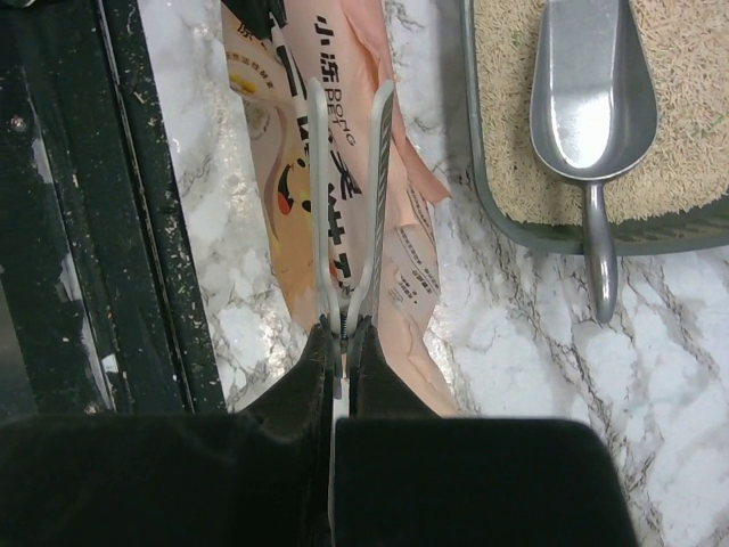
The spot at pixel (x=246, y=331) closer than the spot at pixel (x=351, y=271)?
no
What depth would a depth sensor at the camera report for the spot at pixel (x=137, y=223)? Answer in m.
0.368 meters
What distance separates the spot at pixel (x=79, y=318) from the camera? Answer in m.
0.371 meters
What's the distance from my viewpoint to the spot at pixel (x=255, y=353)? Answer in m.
0.379 meters
